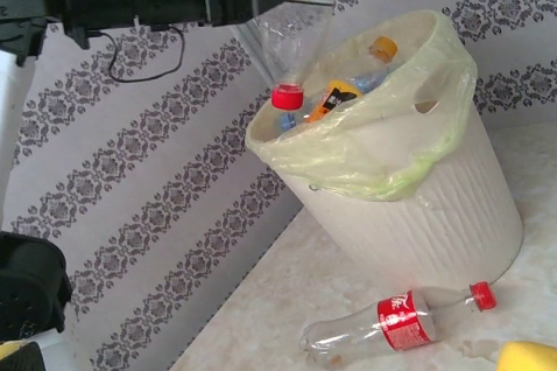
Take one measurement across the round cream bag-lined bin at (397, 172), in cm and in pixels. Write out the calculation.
Real size ≈ 21.9 cm
Endpoints: (330, 234), (477, 112)
Size in pixels = √((477 − 330)² + (234 − 112)²) = 191 px
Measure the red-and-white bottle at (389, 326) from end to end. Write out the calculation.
Real size ≈ 23.6 cm
Endpoints: (308, 354), (491, 293)
Size in pixels = √((491 − 308)² + (354 − 293)²) = 193 px
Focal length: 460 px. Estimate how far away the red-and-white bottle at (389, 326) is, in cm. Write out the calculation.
Depth = focal length × real size / size in pixels = 460 × 23.6 / 193 = 56.2 cm
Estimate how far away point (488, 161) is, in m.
0.52
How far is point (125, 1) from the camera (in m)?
0.36
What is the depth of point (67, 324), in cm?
44.5
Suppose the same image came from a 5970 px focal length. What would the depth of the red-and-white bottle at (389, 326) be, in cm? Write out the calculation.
Depth = focal length × real size / size in pixels = 5970 × 23.6 / 193 = 730.0 cm
